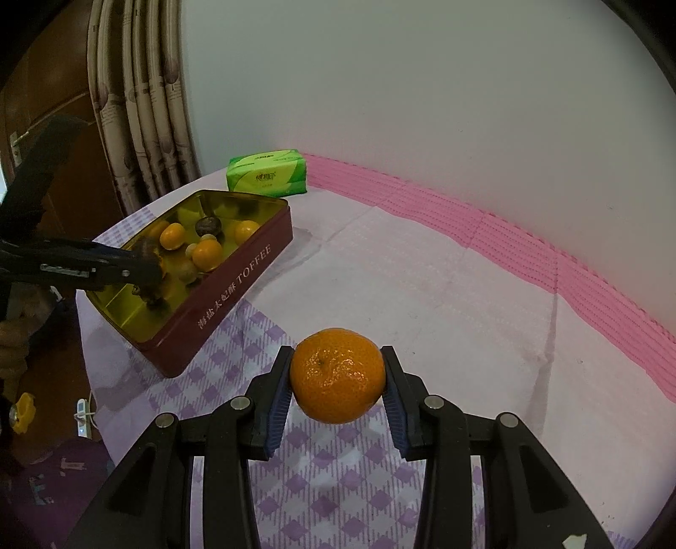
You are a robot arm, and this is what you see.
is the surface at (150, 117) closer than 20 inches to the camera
No

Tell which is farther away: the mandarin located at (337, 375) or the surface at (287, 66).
The surface at (287, 66) sits farther back.

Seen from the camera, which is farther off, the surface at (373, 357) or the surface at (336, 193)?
My answer is the surface at (336, 193).

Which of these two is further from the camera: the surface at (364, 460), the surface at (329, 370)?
the surface at (364, 460)

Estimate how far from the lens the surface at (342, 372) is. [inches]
Its depth is about 3.5 inches.

